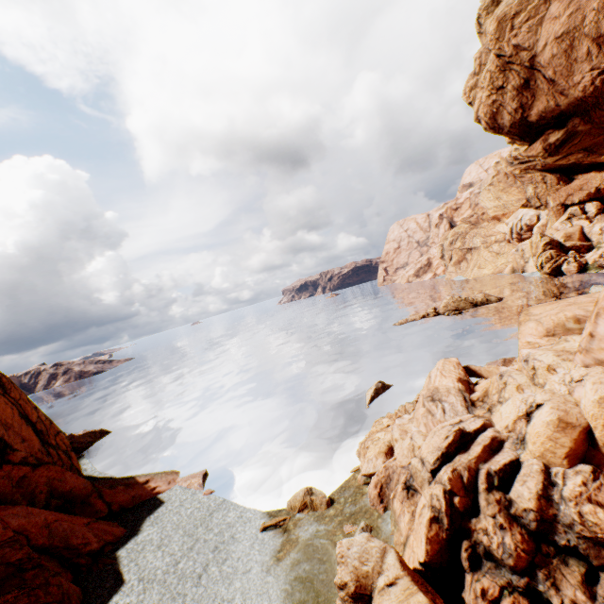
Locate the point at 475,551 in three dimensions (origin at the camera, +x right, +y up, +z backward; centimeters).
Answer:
(531, -765, -926)

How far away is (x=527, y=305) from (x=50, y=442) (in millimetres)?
56213

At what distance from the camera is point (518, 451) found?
33.2 feet

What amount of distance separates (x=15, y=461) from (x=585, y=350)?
29.1 meters

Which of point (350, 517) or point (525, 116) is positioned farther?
point (525, 116)

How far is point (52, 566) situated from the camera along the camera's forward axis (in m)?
13.0

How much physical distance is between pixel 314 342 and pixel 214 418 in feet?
94.0

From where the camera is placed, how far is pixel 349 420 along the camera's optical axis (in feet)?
81.6

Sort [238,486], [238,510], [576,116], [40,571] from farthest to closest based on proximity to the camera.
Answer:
[576,116]
[238,486]
[238,510]
[40,571]

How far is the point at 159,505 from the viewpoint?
762 inches

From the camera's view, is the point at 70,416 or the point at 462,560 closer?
the point at 462,560

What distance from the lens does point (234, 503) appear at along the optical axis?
18766mm

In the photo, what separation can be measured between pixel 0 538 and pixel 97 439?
30.3 m

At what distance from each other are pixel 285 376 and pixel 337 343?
44.3ft

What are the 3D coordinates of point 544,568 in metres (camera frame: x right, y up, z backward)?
(6.83, -7.52, -8.52)

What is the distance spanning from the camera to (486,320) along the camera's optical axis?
40.9 metres

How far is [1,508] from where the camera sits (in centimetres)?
1442

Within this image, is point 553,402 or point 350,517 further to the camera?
point 350,517

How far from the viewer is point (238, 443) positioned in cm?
2669

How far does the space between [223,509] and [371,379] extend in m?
18.9

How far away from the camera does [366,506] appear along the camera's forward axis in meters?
14.5

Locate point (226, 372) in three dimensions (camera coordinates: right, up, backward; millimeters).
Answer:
(-14150, -13096, -56250)

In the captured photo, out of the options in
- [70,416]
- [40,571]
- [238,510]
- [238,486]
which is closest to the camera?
[40,571]
